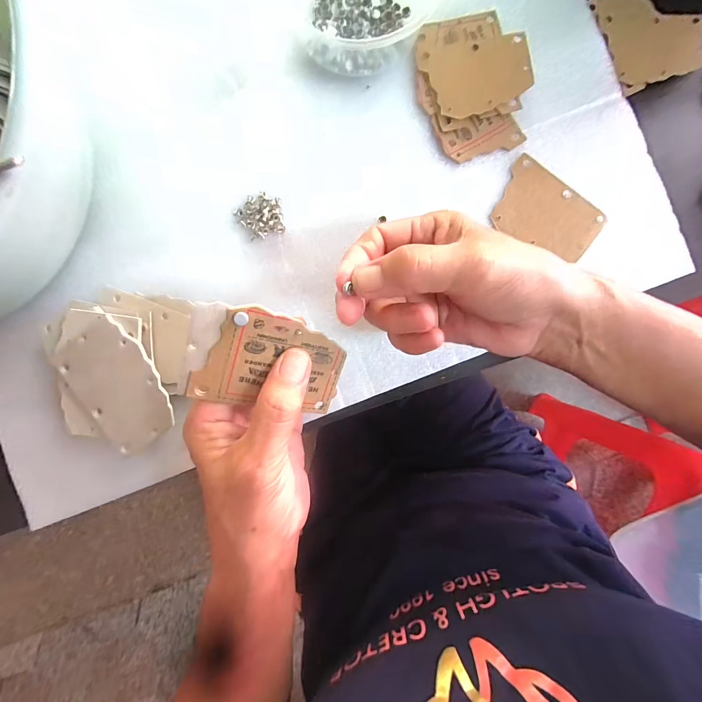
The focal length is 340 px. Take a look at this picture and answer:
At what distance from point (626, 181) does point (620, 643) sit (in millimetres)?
288

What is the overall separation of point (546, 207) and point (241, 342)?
0.764 feet

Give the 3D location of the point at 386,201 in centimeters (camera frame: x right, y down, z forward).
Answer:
(2.7, -11.4, 25.8)

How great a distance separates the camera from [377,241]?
19.0 centimetres

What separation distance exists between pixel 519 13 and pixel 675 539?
645mm

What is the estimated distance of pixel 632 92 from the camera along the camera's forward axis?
0.26 m

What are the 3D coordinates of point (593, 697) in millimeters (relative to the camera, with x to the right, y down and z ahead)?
(111, 159, 156)

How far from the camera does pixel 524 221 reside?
0.807 feet

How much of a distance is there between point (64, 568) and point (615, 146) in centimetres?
147.6

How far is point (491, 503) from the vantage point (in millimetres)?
334

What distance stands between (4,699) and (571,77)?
1845 mm

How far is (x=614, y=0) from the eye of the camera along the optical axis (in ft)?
0.85

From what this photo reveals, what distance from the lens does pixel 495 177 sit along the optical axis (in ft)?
0.81

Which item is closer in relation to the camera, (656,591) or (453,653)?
(453,653)

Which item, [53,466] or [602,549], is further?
[602,549]

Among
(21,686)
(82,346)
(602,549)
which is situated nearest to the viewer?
(82,346)

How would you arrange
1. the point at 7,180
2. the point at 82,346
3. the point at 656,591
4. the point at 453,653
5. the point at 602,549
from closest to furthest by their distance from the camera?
the point at 7,180
the point at 453,653
the point at 82,346
the point at 602,549
the point at 656,591

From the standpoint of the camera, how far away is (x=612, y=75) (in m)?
0.25

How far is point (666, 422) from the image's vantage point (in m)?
0.22

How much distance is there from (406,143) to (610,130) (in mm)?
149

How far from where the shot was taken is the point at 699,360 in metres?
0.19

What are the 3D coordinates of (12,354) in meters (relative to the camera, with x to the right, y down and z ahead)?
(-0.243, 0.003, 0.244)

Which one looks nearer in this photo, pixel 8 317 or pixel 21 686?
pixel 8 317
